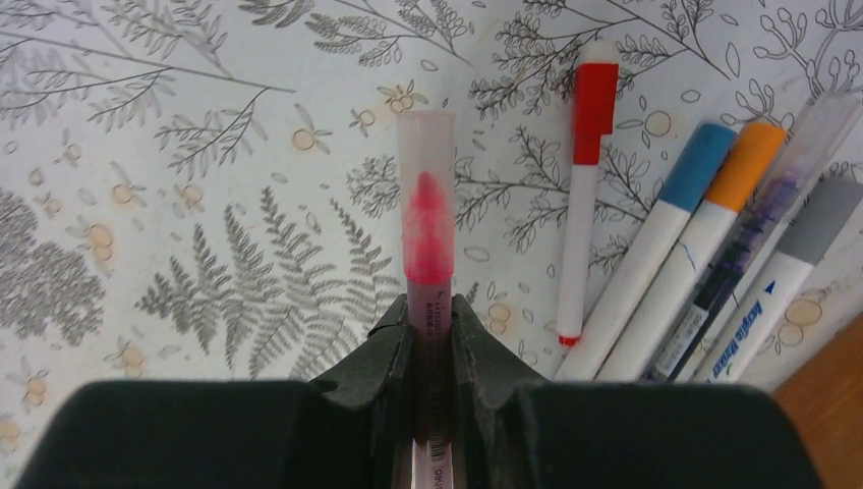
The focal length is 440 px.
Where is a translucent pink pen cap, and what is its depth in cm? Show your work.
Pixel: (429, 249)
Edge pixels: (401, 197), (453, 197)
Apparent size = 453 - 401 = 52 px
Actual size: about 1.2 cm
Distance = focal length * actual size / apparent size = 440 * 1.2 / 52 = 10.2 cm
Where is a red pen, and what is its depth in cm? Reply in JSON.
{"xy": [594, 92], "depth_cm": 14.8}
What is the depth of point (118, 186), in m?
0.19
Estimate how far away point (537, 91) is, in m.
0.16
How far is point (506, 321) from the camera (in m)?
0.18
